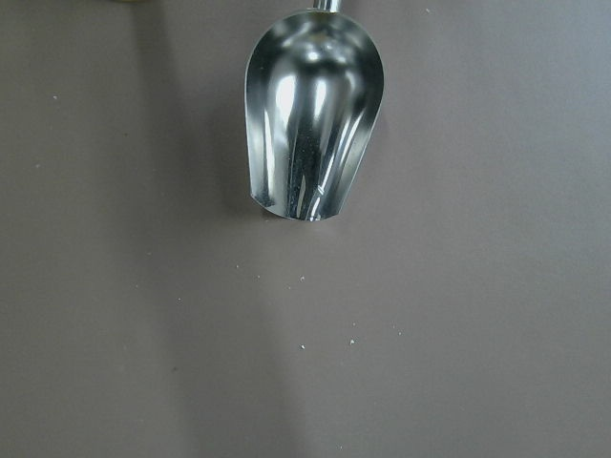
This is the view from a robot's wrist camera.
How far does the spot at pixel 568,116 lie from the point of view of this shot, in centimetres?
33.6
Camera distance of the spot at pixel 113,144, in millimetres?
354
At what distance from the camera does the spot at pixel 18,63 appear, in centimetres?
35.5
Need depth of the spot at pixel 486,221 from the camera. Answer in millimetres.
343
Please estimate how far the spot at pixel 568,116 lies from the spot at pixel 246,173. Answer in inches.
9.9
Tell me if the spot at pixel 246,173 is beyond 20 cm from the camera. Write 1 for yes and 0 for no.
1
